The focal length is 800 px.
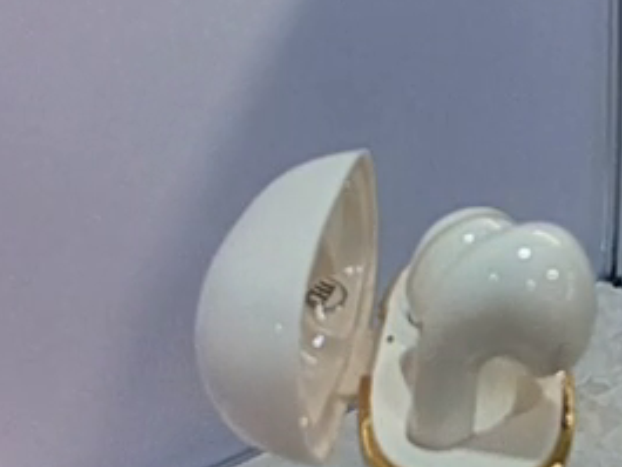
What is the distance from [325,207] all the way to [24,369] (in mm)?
528

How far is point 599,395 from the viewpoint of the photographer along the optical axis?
68.2cm

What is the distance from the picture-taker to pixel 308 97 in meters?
0.625

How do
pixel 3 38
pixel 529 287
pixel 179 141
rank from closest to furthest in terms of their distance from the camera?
pixel 529 287
pixel 3 38
pixel 179 141

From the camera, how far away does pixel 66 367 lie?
0.572 meters

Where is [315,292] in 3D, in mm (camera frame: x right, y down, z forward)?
(0, 6, 77)

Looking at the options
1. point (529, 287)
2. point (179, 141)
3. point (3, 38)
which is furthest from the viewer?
point (179, 141)

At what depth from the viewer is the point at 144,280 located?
0.588 meters

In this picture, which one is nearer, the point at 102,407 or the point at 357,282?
the point at 357,282

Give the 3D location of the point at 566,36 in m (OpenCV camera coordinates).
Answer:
(0.263, -0.203, 0.779)

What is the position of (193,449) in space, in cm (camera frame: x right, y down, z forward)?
(-10.1, 17.9, 65.1)

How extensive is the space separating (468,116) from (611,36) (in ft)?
0.774

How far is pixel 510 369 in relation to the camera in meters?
0.073

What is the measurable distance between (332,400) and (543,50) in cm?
74.9

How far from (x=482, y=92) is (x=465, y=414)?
0.688 metres

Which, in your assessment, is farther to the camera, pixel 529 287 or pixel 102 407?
pixel 102 407

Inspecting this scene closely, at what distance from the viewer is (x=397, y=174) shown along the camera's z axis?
2.287ft

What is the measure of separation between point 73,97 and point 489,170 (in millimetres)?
412

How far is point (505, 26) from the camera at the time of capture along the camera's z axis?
726 mm

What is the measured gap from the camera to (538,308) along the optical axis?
6.9 cm

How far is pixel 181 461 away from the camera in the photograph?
0.646m

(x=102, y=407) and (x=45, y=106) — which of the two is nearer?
(x=45, y=106)

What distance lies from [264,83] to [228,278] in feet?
1.764
